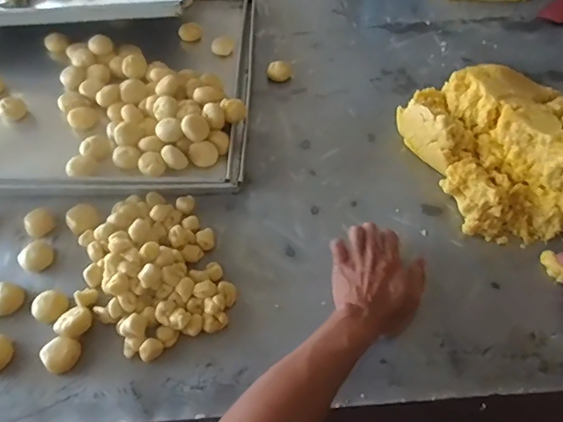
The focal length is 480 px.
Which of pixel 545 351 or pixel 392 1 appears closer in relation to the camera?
pixel 545 351

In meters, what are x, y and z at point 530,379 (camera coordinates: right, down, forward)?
(0.262, 0.178, 0.500)

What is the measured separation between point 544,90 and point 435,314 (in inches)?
13.85

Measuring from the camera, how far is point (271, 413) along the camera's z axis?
14.24 inches

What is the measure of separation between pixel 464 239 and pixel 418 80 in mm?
312

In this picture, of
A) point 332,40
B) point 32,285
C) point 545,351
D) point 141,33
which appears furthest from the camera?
point 141,33

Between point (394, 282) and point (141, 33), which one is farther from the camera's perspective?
point (141, 33)

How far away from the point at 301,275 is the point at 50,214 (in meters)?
0.358

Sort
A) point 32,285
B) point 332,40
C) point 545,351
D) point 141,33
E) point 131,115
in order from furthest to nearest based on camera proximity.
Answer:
point 141,33 → point 332,40 → point 131,115 → point 32,285 → point 545,351

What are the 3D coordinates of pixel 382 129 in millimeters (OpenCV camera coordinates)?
(153, -124, 721)

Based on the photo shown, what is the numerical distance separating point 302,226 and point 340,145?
0.151 metres

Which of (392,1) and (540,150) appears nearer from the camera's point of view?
(540,150)

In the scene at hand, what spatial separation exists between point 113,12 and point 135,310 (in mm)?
510

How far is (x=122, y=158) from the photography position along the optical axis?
2.208 feet

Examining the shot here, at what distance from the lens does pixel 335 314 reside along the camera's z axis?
492mm

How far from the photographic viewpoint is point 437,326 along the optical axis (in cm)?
53.7

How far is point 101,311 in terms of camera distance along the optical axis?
1.814 ft

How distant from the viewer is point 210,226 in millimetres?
636

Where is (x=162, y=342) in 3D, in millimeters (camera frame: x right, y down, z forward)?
(-133, 147, 538)

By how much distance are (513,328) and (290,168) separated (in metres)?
0.349

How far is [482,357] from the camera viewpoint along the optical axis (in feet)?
1.696

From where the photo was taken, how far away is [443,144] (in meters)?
0.629

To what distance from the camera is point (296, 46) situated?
858 millimetres
